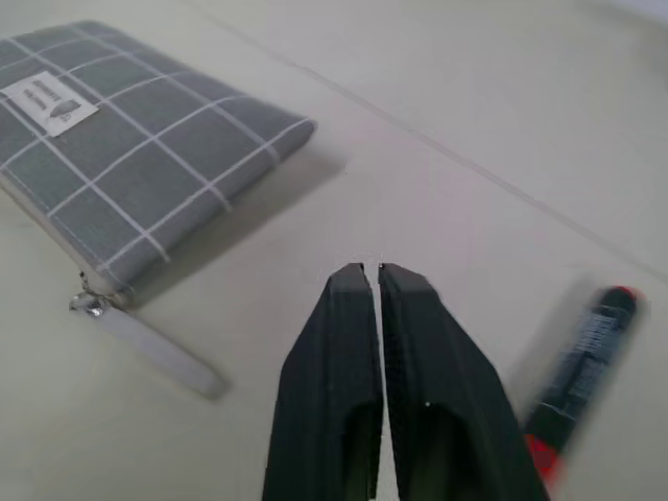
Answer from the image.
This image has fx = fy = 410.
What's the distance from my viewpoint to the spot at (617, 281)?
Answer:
~0.206 meters.
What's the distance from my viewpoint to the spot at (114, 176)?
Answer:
~0.196 meters.
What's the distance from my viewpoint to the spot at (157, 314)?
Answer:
~0.193 meters.
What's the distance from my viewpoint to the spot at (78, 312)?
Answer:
~0.194 meters.
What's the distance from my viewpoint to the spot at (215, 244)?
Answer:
~0.217 meters.
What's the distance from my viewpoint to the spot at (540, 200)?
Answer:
~0.241 meters.
